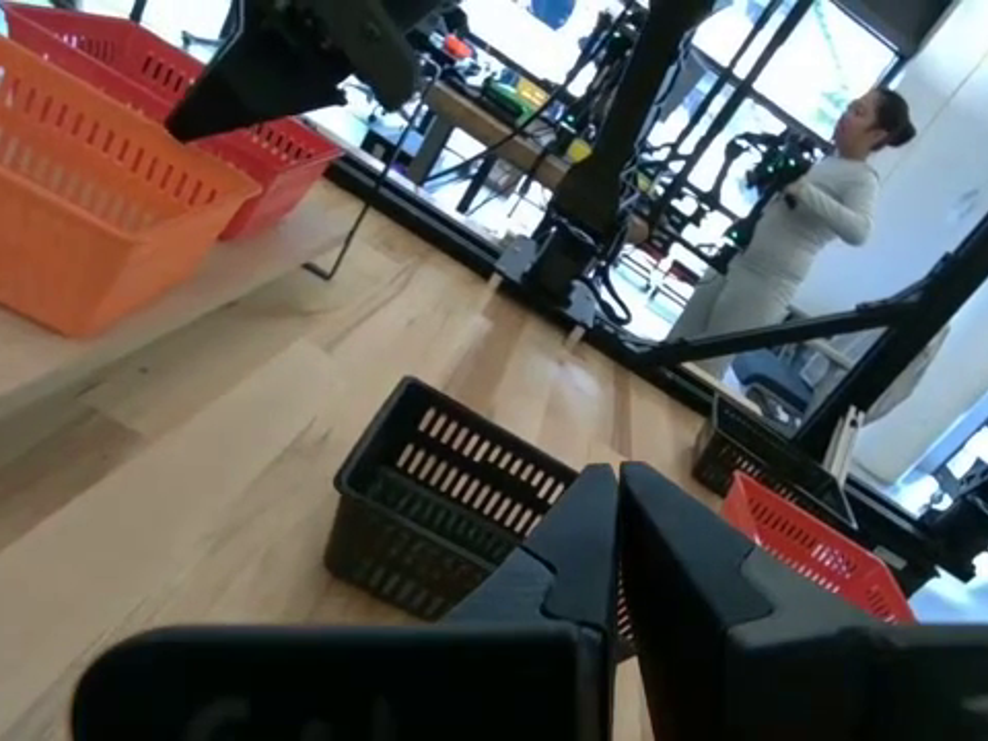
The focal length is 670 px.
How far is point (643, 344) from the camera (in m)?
0.773
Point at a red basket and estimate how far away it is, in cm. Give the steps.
Location: (783, 527)
Opposite edges: (730, 496), (911, 611)
Size in the image = sqrt((911 - 730)^2 + (611 - 496)^2) = 214 px
Real size ≈ 17.0 cm
Depth = focal length * real size / size in the image = 670 * 17.0 / 214 = 53.2 cm
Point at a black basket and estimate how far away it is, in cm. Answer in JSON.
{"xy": [723, 455], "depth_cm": 61.7}
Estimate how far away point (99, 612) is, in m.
0.226
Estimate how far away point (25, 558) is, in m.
0.227
